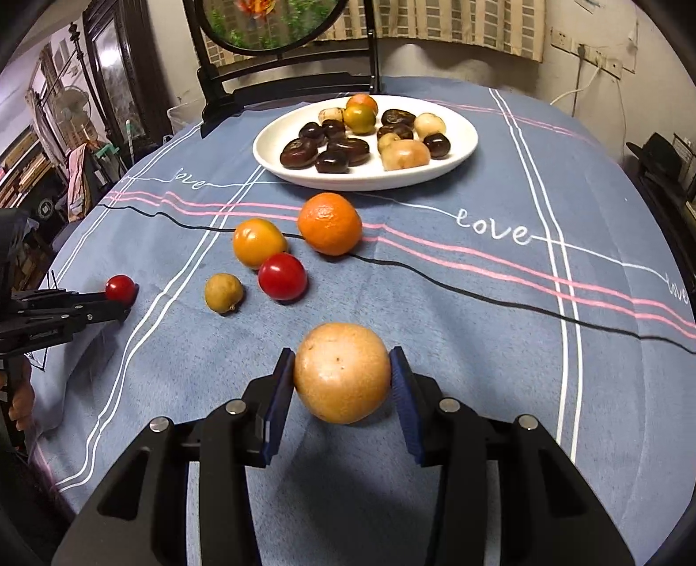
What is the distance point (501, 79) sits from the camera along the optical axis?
67.9 cm

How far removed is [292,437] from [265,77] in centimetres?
136.4

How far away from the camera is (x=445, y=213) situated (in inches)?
8.25

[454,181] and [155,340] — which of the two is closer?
[155,340]

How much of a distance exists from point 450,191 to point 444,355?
15.6cm

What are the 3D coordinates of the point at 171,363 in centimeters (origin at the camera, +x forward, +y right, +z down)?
(15.5, -12.4, 5.6)

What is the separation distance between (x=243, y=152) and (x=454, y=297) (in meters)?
0.33

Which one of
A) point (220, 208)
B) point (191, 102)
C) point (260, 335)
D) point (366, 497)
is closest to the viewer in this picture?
point (366, 497)

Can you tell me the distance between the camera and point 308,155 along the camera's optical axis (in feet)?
0.84

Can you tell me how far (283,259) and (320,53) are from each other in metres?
0.41

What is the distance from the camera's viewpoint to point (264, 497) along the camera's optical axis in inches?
4.00

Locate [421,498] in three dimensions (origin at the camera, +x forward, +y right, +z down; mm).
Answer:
(96, 36, 103)

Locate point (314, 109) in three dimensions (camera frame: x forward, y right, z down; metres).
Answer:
(0.336, -0.048, -0.252)

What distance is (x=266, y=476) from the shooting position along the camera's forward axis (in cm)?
10.9

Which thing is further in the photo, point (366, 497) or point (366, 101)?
point (366, 101)

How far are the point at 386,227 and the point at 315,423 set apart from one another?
5.84 inches

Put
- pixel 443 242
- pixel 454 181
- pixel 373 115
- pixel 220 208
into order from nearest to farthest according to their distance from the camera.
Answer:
pixel 443 242, pixel 454 181, pixel 220 208, pixel 373 115

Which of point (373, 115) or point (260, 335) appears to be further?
point (373, 115)

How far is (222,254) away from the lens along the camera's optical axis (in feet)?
0.71

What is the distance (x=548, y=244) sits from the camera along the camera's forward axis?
0.17 meters

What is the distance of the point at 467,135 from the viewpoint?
246mm

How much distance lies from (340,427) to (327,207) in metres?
0.13

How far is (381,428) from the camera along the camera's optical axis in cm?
12.2
